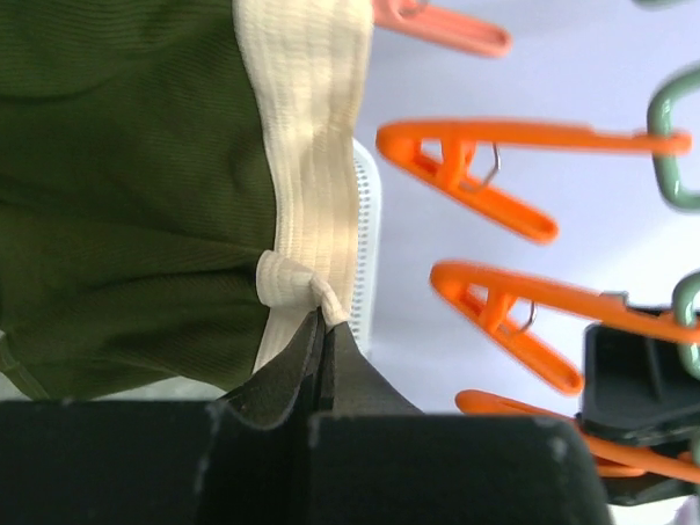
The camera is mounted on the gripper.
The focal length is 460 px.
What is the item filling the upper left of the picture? It is a dark green cloth with a cream-coloured band along its edge.
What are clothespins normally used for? They are normally used to hold laundry in place while it dries.
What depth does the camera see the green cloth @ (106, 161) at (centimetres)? about 16.3 cm
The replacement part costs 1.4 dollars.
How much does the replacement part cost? The replacement part costs 1.4 dollars.
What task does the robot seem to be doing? Handling a piece of fabric, perhaps to hang it
